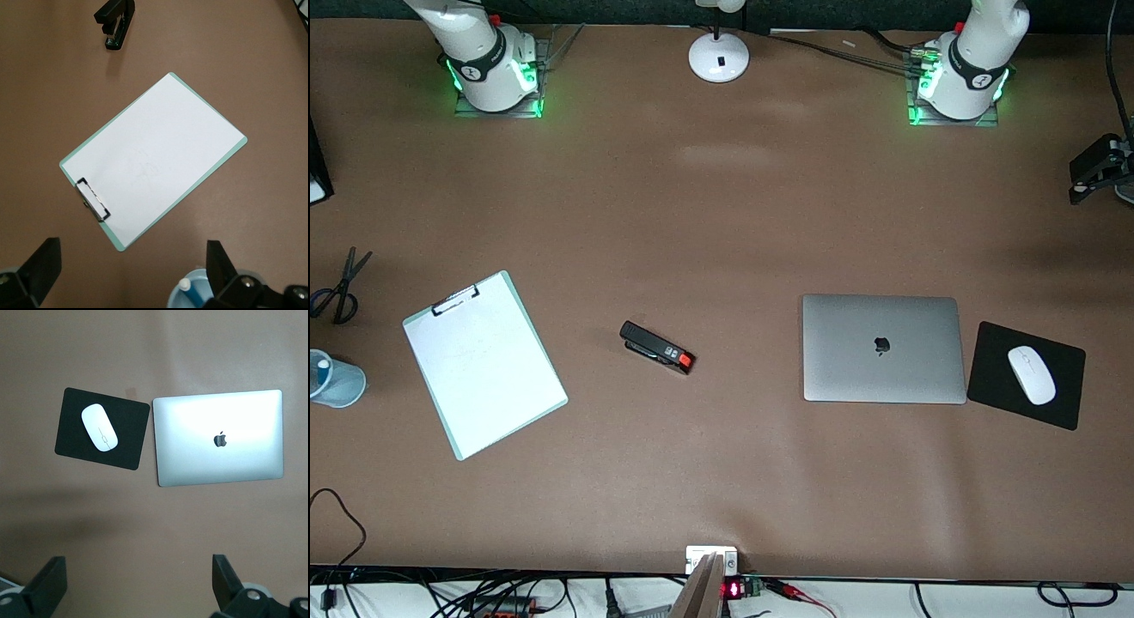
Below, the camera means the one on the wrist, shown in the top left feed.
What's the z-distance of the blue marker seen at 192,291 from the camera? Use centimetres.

approximately 32.3cm

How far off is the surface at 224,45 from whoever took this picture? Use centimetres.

approximately 53.7cm

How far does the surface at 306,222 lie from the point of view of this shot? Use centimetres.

approximately 39.8cm

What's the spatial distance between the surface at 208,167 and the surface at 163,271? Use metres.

approximately 0.195m

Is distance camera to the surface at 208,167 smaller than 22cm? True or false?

false

